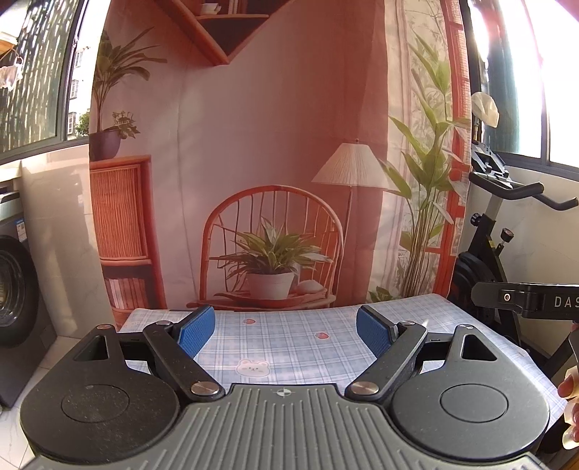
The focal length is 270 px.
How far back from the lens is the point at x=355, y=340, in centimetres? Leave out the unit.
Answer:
59.1
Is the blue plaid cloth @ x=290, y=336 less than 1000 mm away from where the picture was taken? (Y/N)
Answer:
Y
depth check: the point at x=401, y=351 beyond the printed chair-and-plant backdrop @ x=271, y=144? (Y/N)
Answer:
N
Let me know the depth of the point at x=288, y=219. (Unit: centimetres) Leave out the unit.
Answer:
74.3
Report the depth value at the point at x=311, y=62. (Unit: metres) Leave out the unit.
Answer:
0.609
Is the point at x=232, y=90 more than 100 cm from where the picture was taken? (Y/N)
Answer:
N
